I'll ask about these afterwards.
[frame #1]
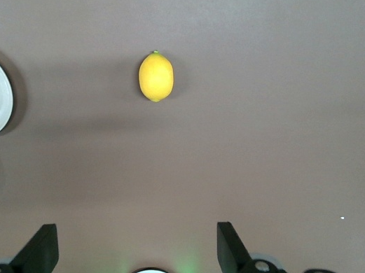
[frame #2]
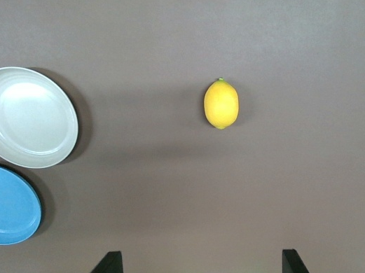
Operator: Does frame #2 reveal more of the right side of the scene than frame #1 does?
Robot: No
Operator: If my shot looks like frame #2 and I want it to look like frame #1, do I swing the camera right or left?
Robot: Right
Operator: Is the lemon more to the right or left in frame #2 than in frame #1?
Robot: Right
